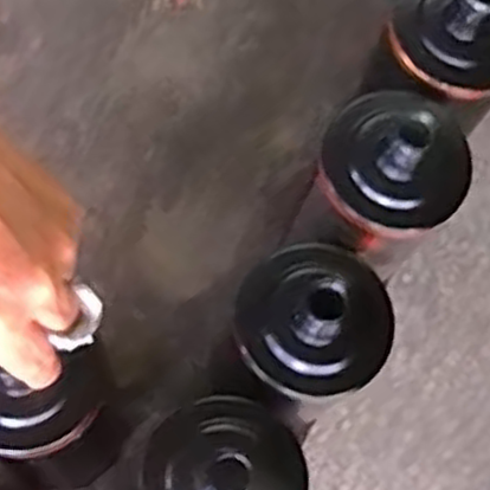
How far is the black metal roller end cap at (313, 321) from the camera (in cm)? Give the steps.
Edges: (232, 321), (394, 321)
Actual span ≈ 7.9 cm
Apparent span = 394 − 232 = 162 px
Focal length ≈ 850 px
Depth = focal length × actual span ÷ apparent span = 850 × 7.9 ÷ 162 = 41.5 cm
